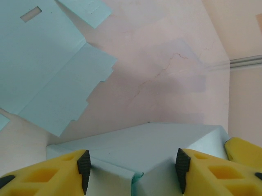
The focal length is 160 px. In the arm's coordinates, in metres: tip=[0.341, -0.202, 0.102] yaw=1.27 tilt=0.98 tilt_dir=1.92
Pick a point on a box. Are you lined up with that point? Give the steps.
Box: at (143, 143)
Going straight down, the gripper lands at: (133, 157)
Error right in the picture ≈ 0.032 m
Error up in the picture ≈ 0.002 m
Picture right, in the arm's axes = (cos(yaw), sin(yaw)) = (cos(1.27), sin(1.27)) = (0.296, 0.955)
Picture up, in the arm's axes = (-sin(yaw), cos(yaw)) = (-0.955, 0.296)
Move = error right · picture right + error up · picture up = 0.032 · (0.296, 0.955) + 0.002 · (-0.955, 0.296) = (0.008, 0.031) m
Target = tip + move = (0.341, -0.202) + (0.008, 0.031) = (0.349, -0.171) m
Length of the move = √(0.008² + 0.031²) = 0.032 m
Lined up (within 0.02 m)? 0.032 ≥ 0.02, so no
